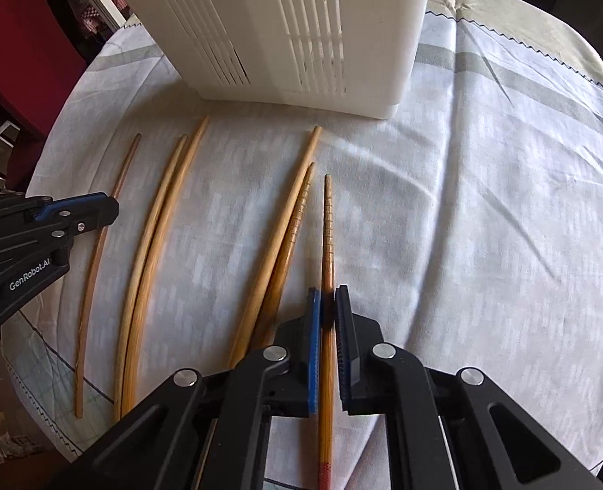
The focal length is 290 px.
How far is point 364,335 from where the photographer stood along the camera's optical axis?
0.093 metres

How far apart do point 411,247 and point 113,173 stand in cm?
20.6

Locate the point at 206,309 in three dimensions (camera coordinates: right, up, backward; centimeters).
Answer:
(-5.1, -3.4, -14.3)

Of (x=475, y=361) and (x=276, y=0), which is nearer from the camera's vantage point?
(x=276, y=0)

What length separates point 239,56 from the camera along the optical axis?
0.384ft

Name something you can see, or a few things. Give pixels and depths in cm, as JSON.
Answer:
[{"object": "soft matt cloth", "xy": [487, 211], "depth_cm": 12.6}, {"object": "dark brown chopstick", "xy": [328, 239], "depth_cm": 13.5}]

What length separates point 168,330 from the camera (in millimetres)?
145

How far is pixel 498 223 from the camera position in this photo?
12.4 cm

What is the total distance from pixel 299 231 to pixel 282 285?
0.092 feet

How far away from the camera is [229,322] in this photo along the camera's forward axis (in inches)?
5.50

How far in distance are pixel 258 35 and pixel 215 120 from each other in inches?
2.95

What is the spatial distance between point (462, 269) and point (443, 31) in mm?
180

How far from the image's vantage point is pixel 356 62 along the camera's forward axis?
104 mm

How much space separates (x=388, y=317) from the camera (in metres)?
0.127

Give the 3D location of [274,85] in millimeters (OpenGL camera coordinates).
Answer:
(-16, 86, -138)

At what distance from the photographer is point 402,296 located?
128 millimetres

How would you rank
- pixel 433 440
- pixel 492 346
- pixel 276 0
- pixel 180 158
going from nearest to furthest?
1. pixel 433 440
2. pixel 276 0
3. pixel 492 346
4. pixel 180 158

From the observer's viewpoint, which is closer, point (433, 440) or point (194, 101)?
point (433, 440)
